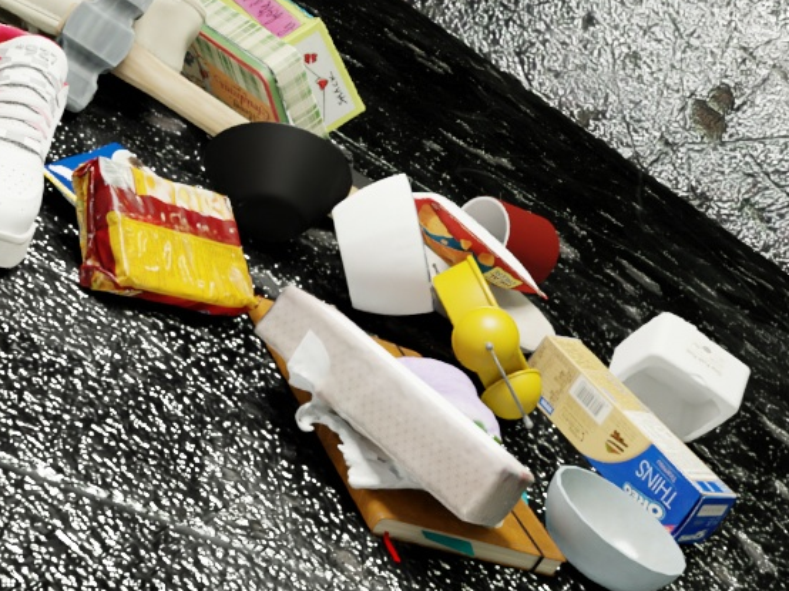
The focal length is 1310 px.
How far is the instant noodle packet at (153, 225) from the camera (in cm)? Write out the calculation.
Edge pixels: (79, 276), (250, 275)
Actual size ≈ 11.4 cm
Size in pixels = √((250 − 79)² + (276 − 275)²) = 171 px
Depth = focal length × actual size / size in pixels = 1310 × 11.4 / 171 = 87.3 cm
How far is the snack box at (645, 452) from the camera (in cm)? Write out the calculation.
Edge pixels: (533, 352), (714, 530)
Actual size ≈ 21.1 cm
Size in pixels = √((714 − 533)² + (530 − 352)²) = 254 px
Depth = focal length × actual size / size in pixels = 1310 × 21.1 / 254 = 108.8 cm
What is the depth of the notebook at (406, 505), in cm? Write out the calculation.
Edge pixels: (368, 337), (550, 576)
Actual size ≈ 20.3 cm
Size in pixels = √((550 − 368)² + (576 − 337)²) = 300 px
Depth = focal length × actual size / size in pixels = 1310 × 20.3 / 300 = 88.6 cm
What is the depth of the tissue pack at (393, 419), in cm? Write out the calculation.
Edge pixels: (269, 307), (512, 509)
Actual size ≈ 19.3 cm
Size in pixels = √((512 − 269)² + (509 − 307)²) = 316 px
Depth = focal length × actual size / size in pixels = 1310 × 19.3 / 316 = 80.0 cm
